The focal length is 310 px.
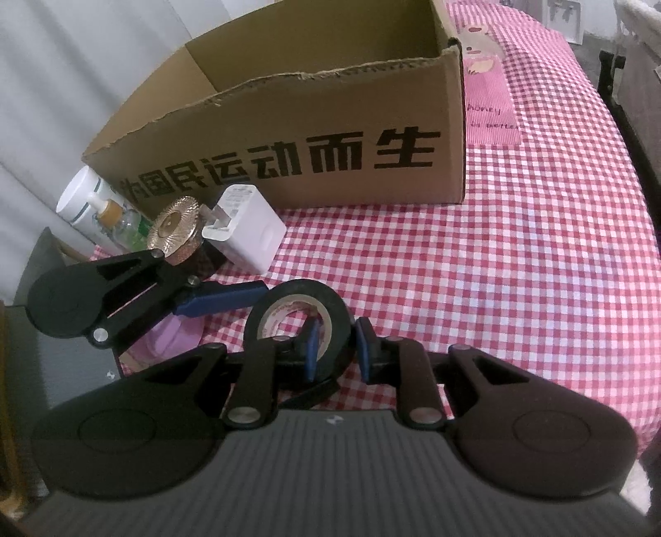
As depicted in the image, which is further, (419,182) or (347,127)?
(419,182)

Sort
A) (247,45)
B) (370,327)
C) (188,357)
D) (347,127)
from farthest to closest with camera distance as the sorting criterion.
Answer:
(247,45) → (347,127) → (370,327) → (188,357)

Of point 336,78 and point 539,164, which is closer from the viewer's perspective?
point 336,78

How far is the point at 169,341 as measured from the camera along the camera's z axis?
174 mm

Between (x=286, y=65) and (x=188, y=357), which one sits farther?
(x=286, y=65)

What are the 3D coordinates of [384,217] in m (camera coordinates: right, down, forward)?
(0.033, -0.027, 0.206)

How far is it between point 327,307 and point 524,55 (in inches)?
13.84

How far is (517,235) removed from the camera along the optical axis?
0.17m

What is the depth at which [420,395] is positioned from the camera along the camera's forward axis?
0.07 meters

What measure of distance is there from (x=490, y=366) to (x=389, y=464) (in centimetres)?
4.8

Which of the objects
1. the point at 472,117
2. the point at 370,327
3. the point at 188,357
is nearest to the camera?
the point at 188,357

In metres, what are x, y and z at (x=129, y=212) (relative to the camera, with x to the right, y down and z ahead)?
(-0.174, -0.038, 0.218)

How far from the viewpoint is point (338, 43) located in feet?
0.96

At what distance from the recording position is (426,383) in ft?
0.23

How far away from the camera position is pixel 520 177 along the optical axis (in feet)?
0.61

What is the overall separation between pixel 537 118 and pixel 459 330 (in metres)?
0.20

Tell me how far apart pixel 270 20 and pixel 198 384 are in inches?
14.67

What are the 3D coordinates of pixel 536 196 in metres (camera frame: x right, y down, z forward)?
(0.136, -0.042, 0.174)

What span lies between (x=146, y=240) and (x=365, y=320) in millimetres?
205

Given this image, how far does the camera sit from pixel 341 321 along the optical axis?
14.6 centimetres

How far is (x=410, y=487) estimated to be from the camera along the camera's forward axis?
0.04 meters

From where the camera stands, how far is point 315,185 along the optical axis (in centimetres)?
20.2

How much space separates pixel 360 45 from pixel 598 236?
0.998 feet
